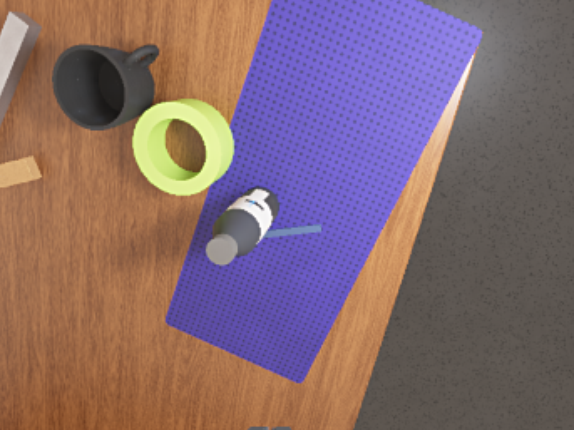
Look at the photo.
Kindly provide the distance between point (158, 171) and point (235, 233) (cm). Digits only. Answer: 16.1
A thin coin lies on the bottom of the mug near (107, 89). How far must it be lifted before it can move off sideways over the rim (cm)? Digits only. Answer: 7.5
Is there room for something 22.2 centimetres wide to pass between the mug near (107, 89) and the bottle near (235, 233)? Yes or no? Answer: no
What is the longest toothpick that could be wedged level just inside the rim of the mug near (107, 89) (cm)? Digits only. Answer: 8.4
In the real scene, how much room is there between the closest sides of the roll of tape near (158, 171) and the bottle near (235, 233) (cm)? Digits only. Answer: 3.7
